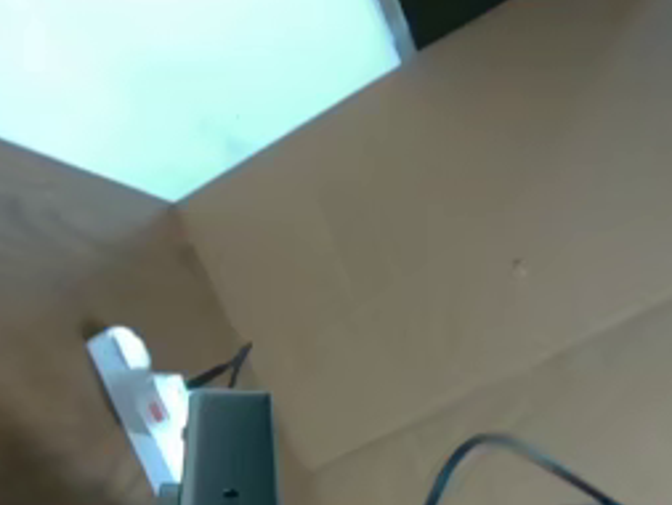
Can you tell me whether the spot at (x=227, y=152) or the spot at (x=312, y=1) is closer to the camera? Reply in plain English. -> The spot at (x=312, y=1) is closer.
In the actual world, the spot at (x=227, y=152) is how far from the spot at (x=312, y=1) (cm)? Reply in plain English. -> About 30.0 centimetres apart.
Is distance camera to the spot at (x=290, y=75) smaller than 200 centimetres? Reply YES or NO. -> YES
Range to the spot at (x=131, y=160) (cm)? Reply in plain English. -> Looks like 100.5 centimetres.
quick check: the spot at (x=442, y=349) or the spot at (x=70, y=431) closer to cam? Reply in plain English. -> The spot at (x=70, y=431) is nearer.
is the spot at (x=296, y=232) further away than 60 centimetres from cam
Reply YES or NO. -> YES
